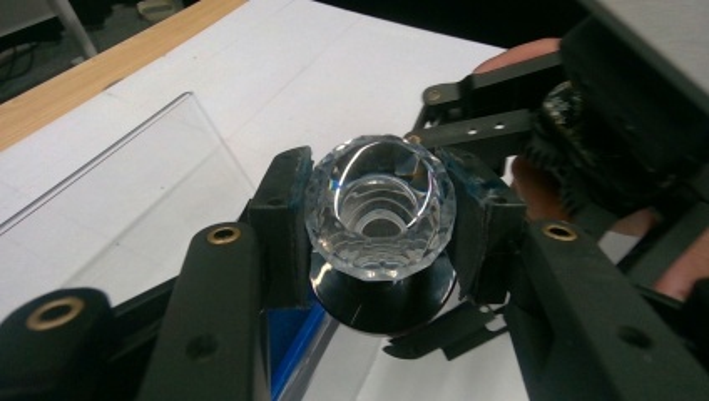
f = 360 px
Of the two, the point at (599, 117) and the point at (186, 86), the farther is the point at (186, 86).
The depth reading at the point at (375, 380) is 19.9 cm.
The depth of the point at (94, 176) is 17.4 cm.
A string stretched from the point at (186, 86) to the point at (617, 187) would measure 37.1 cm.
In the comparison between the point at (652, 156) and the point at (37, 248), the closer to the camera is the point at (652, 156).
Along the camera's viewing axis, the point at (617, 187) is 11.6 cm out.
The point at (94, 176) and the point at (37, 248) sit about 3.9 cm from each other.
